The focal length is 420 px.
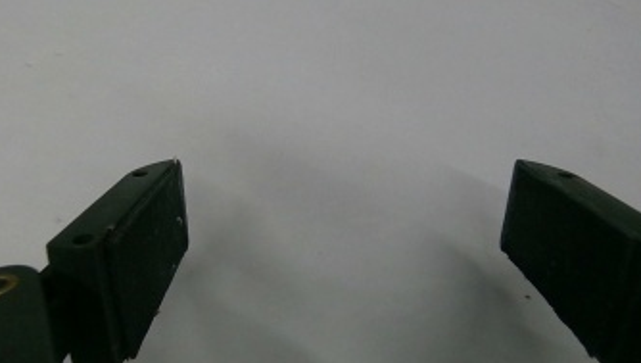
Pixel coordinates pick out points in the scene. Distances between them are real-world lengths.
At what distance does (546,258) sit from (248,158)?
0.280 ft

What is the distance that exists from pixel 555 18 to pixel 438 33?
5.4cm

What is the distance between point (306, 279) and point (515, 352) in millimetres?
57

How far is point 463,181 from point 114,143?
0.11 meters

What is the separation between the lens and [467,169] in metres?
0.14

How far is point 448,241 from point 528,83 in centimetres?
7.5

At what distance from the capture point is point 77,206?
120 millimetres

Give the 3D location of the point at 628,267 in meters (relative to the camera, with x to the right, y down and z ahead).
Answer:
(0.047, 0.013, 0.066)

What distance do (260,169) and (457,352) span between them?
0.07 metres

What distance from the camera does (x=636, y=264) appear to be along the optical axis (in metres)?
0.07

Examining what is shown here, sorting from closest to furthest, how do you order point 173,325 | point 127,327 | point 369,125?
point 127,327 → point 173,325 → point 369,125

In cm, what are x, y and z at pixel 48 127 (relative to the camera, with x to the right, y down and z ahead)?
(-8.8, -1.7, 13.2)

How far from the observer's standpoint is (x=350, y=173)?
5.18 inches

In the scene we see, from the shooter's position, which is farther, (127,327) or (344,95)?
(344,95)

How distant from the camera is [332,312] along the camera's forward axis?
11.1 cm

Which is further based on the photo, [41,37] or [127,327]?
[41,37]

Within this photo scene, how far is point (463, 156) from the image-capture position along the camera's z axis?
13.8 centimetres

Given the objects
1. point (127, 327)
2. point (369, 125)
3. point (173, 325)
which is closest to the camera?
point (127, 327)

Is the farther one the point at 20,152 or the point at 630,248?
the point at 20,152

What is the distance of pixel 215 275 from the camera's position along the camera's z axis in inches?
4.47

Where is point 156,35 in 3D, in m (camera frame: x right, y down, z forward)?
(-0.062, -0.056, 0.155)

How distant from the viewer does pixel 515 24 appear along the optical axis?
0.562 ft

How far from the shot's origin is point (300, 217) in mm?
123
